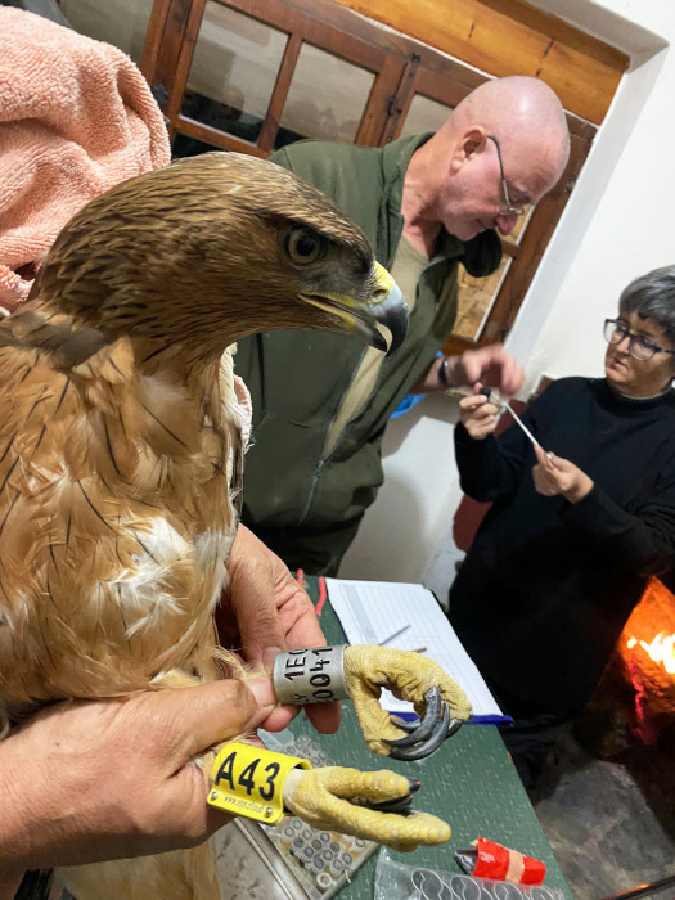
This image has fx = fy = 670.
Quick one: depth of the man's eyeglasses at (504, 185)? Answer: Roughly 91.1 cm.
Does the bald man at (424, 257) sit beyond the 250 cm mark from the camera? True or false? Answer: False.
In this image, is pixel (178, 62) over 50 cm away from the camera? True or false? Answer: True.
camera to pixel (328, 157) distance pls Answer: Roughly 90.6 cm.
depth of pixel (273, 72) Answer: Roughly 94.9 cm.
How far does pixel (50, 757) lie from the point of view of this shot? Answer: Roughly 44.1 cm.
